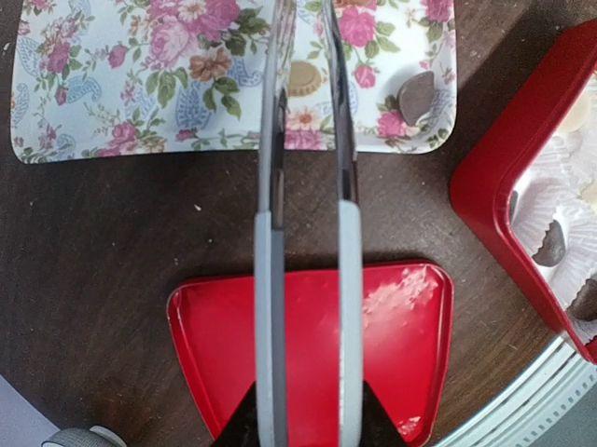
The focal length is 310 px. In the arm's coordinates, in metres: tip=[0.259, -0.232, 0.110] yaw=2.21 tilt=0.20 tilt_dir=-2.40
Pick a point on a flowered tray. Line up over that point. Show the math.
Flowered tray: at (118, 76)
Spot straight below the gripper: (313, 282)
Error right in the picture ≈ -0.122 m
Error up in the picture ≈ 0.133 m
Picture right, in the arm's axes = (cos(yaw), sin(yaw)) = (cos(2.21), sin(2.21)) = (-0.597, 0.803)
Picture up, in the arm's axes = (-sin(yaw), cos(yaw)) = (-0.803, -0.597)
Move = error right × picture right + error up × picture up = -0.122 × (-0.597, 0.803) + 0.133 × (-0.803, -0.597) = (-0.034, -0.177) m
Target = tip + move = (0.259, -0.232) + (-0.034, -0.177) = (0.225, -0.409) m
Length of the move = √((-0.034)² + (-0.177)²) = 0.180 m
Lined up before moving (within 0.02 m)? 0.180 ≥ 0.02, so no
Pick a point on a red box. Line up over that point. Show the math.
Red box: at (483, 182)
Spot straight below the gripper: (313, 282)
Error right in the picture ≈ 0.083 m
Error up in the picture ≈ 0.067 m
Picture right, in the arm's axes = (cos(yaw), sin(yaw)) = (cos(2.21), sin(2.21)) = (-0.597, 0.803)
Picture up, in the arm's axes = (-sin(yaw), cos(yaw)) = (-0.803, -0.597)
Move = error right × picture right + error up × picture up = 0.083 × (-0.597, 0.803) + 0.067 × (-0.803, -0.597) = (-0.103, 0.027) m
Target = tip + move = (0.259, -0.232) + (-0.103, 0.027) = (0.156, -0.205) m
Length of the move = √((-0.103)² + 0.027²) = 0.106 m
Lined up before moving (within 0.02 m)? 0.106 ≥ 0.02, so no
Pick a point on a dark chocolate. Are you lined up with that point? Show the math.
Dark chocolate: at (550, 255)
Spot straight below the gripper: (313, 282)
Error right in the picture ≈ 0.156 m
Error up in the picture ≈ 0.021 m
Picture right, in the arm's axes = (cos(yaw), sin(yaw)) = (cos(2.21), sin(2.21)) = (-0.597, 0.803)
Picture up, in the arm's axes = (-sin(yaw), cos(yaw)) = (-0.803, -0.597)
Move = error right × picture right + error up × picture up = 0.156 × (-0.597, 0.803) + 0.021 × (-0.803, -0.597) = (-0.110, 0.113) m
Target = tip + move = (0.259, -0.232) + (-0.110, 0.113) = (0.149, -0.119) m
Length of the move = √((-0.110)² + 0.113²) = 0.158 m
Lined up (within 0.02 m)? 0.158 ≥ 0.02, so no
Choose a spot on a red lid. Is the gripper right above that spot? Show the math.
Red lid: at (407, 306)
Spot straight below the gripper: (313, 282)
Error right in the picture ≈ 0.061 m
Error up in the picture ≈ -0.018 m
Picture right, in the arm's axes = (cos(yaw), sin(yaw)) = (cos(2.21), sin(2.21)) = (-0.597, 0.803)
Picture up, in the arm's axes = (-sin(yaw), cos(yaw)) = (-0.803, -0.597)
Move = error right × picture right + error up × picture up = 0.061 × (-0.597, 0.803) + (-0.018) × (-0.803, -0.597) = (-0.022, 0.060) m
Target = tip + move = (0.259, -0.232) + (-0.022, 0.060) = (0.237, -0.172) m
Length of the move = √((-0.022)² + 0.060²) = 0.064 m
Lined up (within 0.02 m)? 0.064 ≥ 0.02, so no
